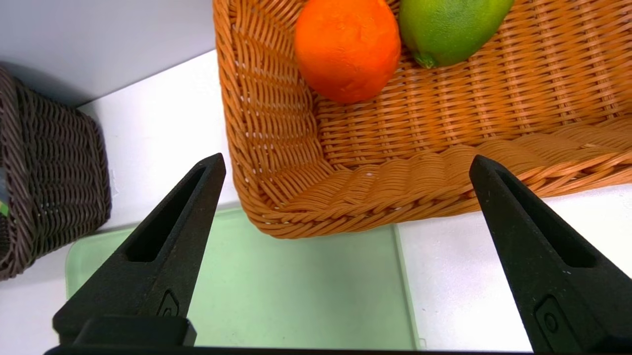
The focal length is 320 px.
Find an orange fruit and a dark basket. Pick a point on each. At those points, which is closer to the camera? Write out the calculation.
Orange fruit: at (347, 45), depth ≈ 19.2 cm
Dark basket: at (53, 160), depth ≈ 30.6 cm
Comparison: 19.2 < 30.6
Closer: orange fruit
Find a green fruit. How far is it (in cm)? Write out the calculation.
Position in the image: (448, 27)
Opposite edges: (401, 34), (493, 34)
Apparent size = 493 − 401 = 92 px
Actual size ≈ 5.5 cm
Depth = focal length × actual size / apparent size = 320 × 5.5 / 92 = 19.1 cm
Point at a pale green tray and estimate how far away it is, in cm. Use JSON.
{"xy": [306, 292], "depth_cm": 27.5}
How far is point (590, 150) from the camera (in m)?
0.15
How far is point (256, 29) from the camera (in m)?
0.23
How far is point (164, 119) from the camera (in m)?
0.35
